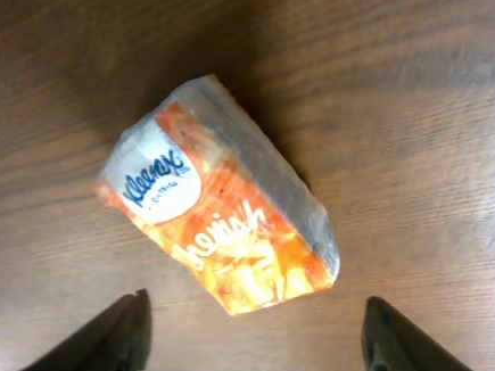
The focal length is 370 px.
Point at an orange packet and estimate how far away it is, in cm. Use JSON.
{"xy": [200, 182], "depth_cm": 10.5}
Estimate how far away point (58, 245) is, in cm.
19.2
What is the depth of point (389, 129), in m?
0.115
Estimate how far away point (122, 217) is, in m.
0.168
